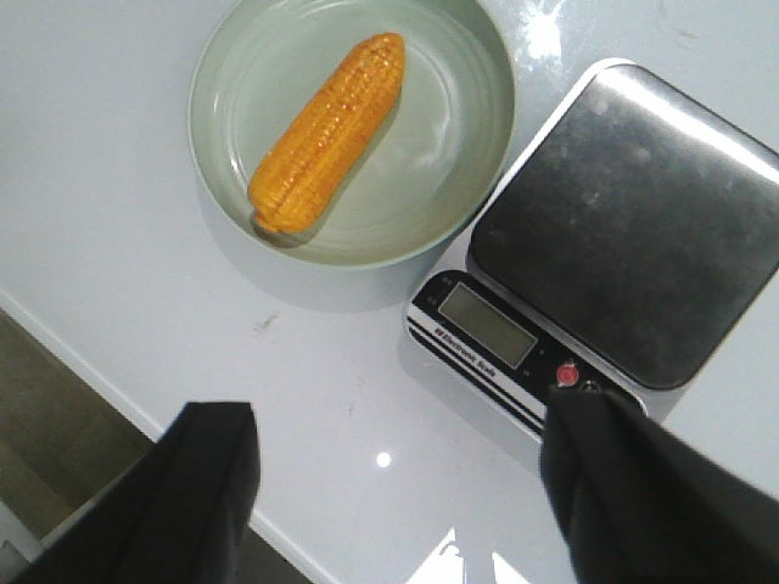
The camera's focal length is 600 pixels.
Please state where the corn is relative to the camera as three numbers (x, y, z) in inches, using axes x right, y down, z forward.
(-1.9, -2.3, 13.2)
